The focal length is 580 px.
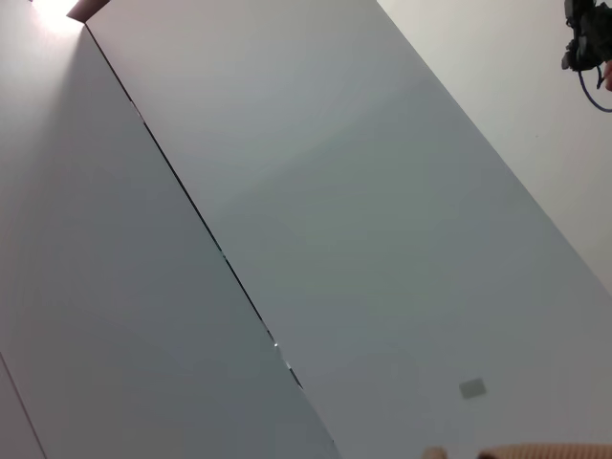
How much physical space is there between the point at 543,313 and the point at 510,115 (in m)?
0.973

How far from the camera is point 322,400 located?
2.735 feet

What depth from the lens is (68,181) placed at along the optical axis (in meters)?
0.721

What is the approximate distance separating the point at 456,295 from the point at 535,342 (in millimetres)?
112

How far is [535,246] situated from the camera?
30.11 inches

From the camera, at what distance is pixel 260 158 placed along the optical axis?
2.973 ft

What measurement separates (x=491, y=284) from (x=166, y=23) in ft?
2.208

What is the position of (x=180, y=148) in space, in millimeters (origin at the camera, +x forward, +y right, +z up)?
(953, -195, 137)

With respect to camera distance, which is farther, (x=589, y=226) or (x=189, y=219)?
(x=589, y=226)

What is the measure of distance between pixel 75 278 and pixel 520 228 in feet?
1.814

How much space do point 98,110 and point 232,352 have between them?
423mm

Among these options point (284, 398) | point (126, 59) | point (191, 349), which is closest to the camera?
point (191, 349)

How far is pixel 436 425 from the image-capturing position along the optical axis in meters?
0.784

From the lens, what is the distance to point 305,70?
897mm

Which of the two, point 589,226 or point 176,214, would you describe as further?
point 589,226

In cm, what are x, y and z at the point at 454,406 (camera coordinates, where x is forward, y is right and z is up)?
(77.9, 20.6, -23.2)

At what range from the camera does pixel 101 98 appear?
0.923m

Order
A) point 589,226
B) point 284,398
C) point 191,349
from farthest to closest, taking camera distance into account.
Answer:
point 589,226 > point 284,398 > point 191,349

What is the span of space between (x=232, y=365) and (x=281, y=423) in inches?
3.89

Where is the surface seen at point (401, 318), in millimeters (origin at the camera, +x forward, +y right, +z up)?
(811, 141, -121)

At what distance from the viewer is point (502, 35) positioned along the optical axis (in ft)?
5.308

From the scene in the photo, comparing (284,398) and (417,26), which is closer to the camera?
(284,398)

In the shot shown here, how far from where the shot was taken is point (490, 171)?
2.602ft
